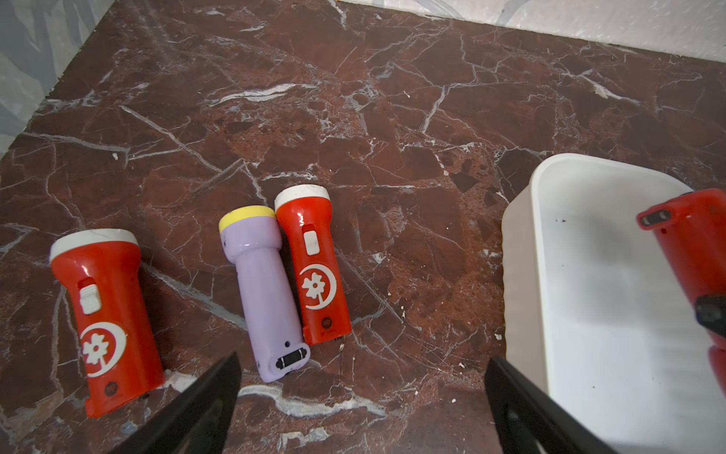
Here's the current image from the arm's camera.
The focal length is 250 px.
Question: Viewing the camera frame correctly, on which side of the gripper is the plain red cylindrical flashlight at (303, 209), right or left?
a: left
b: right
Answer: a

Question: Which way, right or left, should the robot turn its wrist to bring the lavender flashlight at (248, 226) to the middle of the picture?
a: left
b: right
Answer: a

